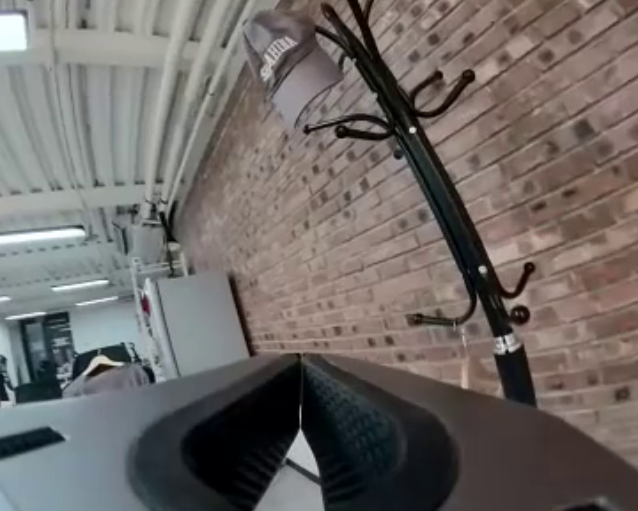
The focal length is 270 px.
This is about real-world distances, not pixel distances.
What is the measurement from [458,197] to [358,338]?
2.538 ft

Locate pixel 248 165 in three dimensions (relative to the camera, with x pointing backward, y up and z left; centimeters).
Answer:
(-151.8, 53.3, 42.1)

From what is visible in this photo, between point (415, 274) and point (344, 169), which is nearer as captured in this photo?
point (415, 274)

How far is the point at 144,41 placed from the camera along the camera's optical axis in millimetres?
1191

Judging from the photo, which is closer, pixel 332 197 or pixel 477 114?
pixel 477 114

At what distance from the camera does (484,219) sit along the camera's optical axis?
0.643m

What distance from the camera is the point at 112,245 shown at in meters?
3.319

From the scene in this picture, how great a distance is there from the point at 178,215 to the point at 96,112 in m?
1.686

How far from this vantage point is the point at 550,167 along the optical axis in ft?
1.624

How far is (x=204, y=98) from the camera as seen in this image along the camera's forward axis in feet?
5.032

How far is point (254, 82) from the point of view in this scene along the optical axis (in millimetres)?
1337

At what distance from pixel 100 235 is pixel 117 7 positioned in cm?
313.2

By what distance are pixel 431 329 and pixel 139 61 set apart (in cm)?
213.3

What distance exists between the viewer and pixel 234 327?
1.837 meters

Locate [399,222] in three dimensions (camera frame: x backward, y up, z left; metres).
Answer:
(-0.843, 0.102, -0.260)

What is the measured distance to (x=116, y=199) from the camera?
2.605m

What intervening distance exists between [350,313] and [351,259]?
0.735 feet

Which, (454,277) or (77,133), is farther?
(77,133)

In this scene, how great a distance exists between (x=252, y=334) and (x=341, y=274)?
1079 millimetres

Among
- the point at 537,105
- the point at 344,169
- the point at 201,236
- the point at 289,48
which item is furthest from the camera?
the point at 201,236

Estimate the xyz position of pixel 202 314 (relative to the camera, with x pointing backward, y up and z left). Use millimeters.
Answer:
(-1731, -415, 777)

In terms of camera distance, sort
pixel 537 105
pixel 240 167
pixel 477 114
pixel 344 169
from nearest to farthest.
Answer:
pixel 537 105
pixel 477 114
pixel 344 169
pixel 240 167

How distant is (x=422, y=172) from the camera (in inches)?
17.62
